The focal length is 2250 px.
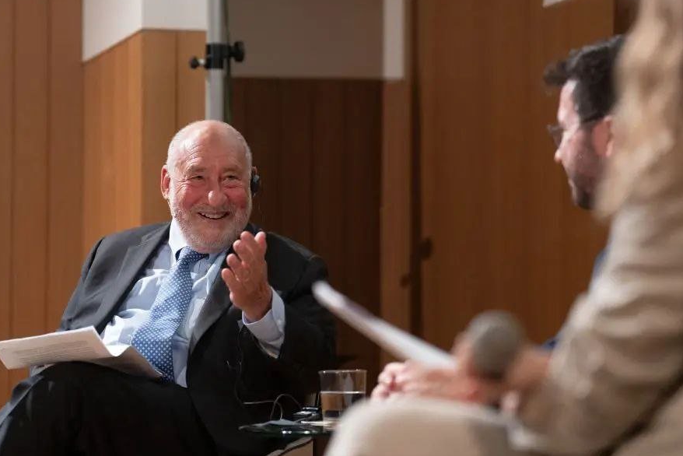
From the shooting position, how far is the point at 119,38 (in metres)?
8.57

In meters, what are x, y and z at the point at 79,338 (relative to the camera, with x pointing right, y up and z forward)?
(-0.57, -0.24, 4.94)

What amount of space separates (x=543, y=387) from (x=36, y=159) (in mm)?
7099

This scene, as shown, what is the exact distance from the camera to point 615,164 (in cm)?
252

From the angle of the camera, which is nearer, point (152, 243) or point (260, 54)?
point (152, 243)

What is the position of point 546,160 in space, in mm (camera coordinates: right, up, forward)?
(641, 210, 7041)

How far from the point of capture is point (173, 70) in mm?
8201

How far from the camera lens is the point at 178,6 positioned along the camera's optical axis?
26.9 ft

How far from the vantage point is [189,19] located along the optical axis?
8215mm

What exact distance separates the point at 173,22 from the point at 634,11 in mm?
2633

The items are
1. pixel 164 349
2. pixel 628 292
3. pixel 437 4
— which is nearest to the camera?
pixel 628 292

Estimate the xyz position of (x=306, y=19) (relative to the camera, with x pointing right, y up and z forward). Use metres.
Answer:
(-0.14, 0.82, 8.92)

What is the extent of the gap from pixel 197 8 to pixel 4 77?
140cm

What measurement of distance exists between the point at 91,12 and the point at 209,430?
4.32 meters

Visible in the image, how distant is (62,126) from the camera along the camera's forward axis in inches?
371

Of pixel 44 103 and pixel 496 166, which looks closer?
pixel 496 166

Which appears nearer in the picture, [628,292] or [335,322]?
[628,292]

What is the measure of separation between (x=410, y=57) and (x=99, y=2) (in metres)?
1.27

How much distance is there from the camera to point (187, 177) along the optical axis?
20.6ft

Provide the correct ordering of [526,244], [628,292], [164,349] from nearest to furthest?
1. [628,292]
2. [164,349]
3. [526,244]

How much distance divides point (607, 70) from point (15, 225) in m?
5.62

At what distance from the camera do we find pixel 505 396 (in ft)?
8.33

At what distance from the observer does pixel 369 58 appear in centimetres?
908
